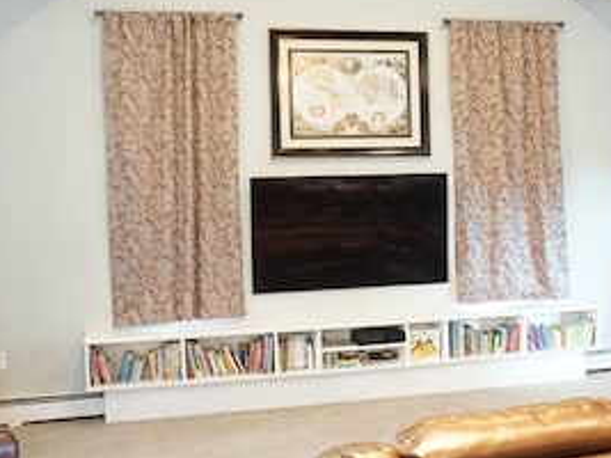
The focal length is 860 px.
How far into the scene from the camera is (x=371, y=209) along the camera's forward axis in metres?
6.18

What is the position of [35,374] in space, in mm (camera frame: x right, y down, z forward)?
(-1709, 934, 6016)

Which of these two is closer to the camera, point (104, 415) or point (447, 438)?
point (447, 438)

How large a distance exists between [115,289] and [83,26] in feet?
5.71

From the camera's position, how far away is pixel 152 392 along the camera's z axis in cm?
590

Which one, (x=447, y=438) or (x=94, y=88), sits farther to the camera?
(x=94, y=88)

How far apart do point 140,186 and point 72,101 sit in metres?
0.71

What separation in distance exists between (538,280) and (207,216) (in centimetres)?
246

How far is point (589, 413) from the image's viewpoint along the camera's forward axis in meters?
1.97

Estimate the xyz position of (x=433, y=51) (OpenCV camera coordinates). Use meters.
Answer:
(0.94, -1.31, 6.26)

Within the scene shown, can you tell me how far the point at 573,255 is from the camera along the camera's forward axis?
646 cm

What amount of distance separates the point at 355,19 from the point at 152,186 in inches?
72.2

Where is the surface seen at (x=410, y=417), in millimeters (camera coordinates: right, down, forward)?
(681, 1206, 5538)

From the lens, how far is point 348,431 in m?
5.30

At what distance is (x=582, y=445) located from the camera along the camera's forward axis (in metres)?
1.92

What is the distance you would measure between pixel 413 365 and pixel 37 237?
8.63 ft

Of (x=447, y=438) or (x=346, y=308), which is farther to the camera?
(x=346, y=308)

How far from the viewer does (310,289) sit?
6.16 m

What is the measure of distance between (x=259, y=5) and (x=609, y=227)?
3123mm

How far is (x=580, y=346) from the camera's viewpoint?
20.8 ft

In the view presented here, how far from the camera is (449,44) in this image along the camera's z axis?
6245 millimetres
